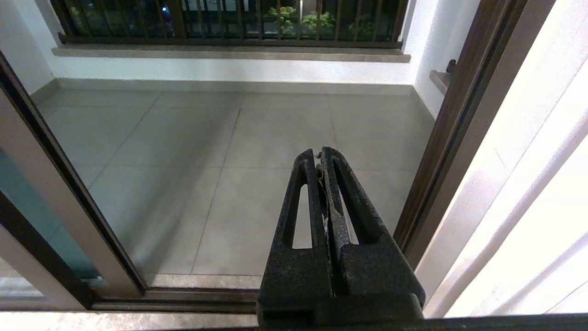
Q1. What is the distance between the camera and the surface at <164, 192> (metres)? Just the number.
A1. 1.318

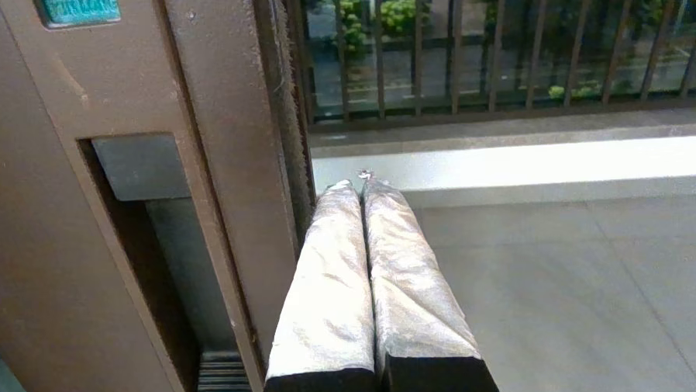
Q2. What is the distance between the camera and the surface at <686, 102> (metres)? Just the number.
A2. 1.806

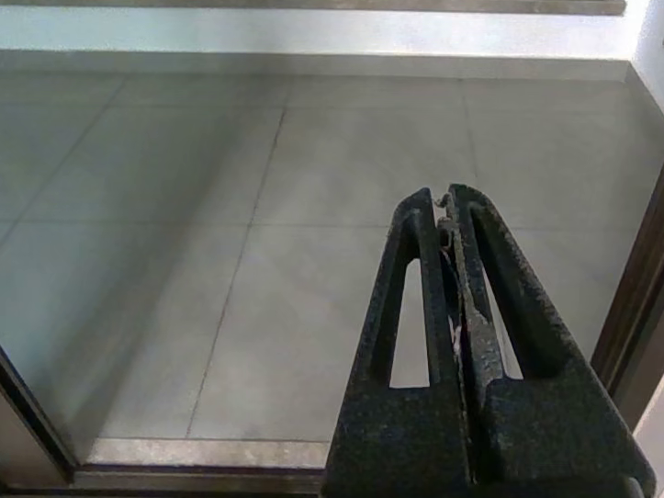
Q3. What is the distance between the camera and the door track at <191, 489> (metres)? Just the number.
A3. 1.061

